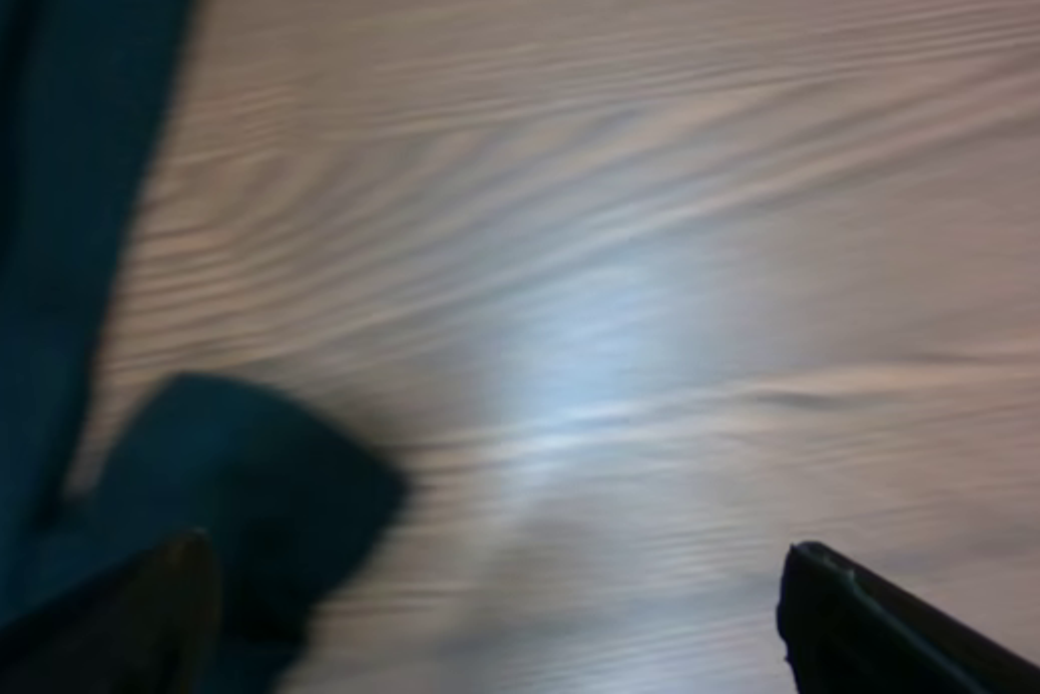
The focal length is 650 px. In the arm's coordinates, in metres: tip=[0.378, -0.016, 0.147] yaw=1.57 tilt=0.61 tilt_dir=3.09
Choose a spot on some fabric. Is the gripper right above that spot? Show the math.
Fabric: pixel (17, 61)
Spot straight below the gripper: (484, 486)
Error right in the image ≈ -0.184 m
Error up in the image ≈ 0.159 m
Image right, in the arm's axes = (cos(yaw), sin(yaw)) = (cos(1.57), sin(1.57)) = (0.001, 1.000)
Image up, in the arm's axes = (-sin(yaw), cos(yaw)) = (-1.000, 0.001)
Move = error right · image right + error up · image up = -0.184 · (0.001, 1.000) + 0.159 · (-1.000, 0.001) = (-0.159, -0.184) m
Target = tip + move = (0.378, -0.016) + (-0.159, -0.184) = (0.219, -0.200) m
Length of the move = √((-0.159)² + (-0.184)²) = 0.243 m
Lined up (within 0.02 m)? 0.243 ≥ 0.02, so no
